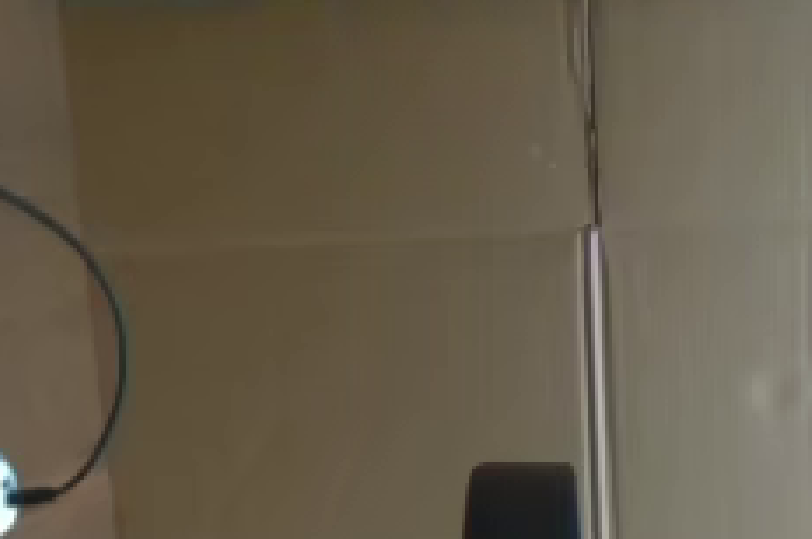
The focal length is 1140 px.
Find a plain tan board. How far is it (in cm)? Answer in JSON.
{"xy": [355, 113], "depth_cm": 95.9}
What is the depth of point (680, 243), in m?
1.00
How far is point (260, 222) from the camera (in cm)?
96.9
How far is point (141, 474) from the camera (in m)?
1.00
